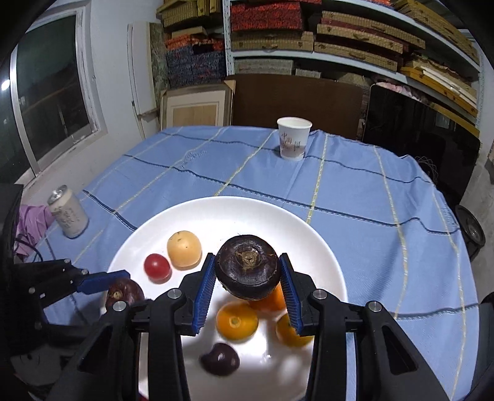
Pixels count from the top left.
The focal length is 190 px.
From the viewpoint of this photo, the white paper cup at pixel (293, 138) is 36.1 cm away.
Edge to edge, the white paper cup at pixel (293, 138) spans 6.1 cm.
